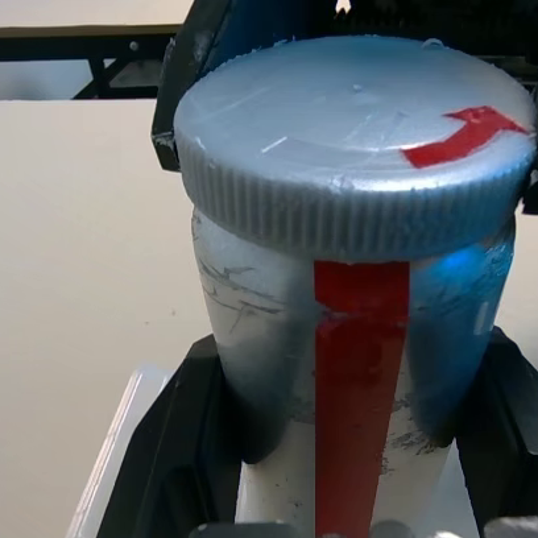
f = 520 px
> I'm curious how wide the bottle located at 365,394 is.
Approx. 1.9 inches.
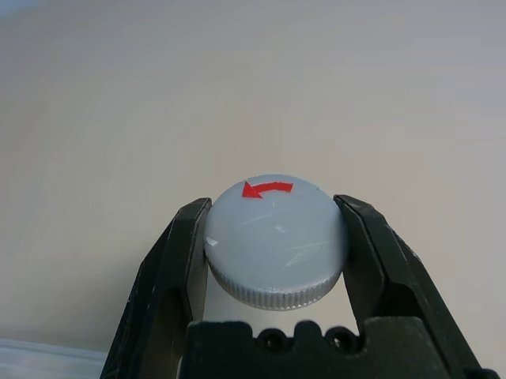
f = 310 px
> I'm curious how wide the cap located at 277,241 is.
Approx. 1.9 inches.
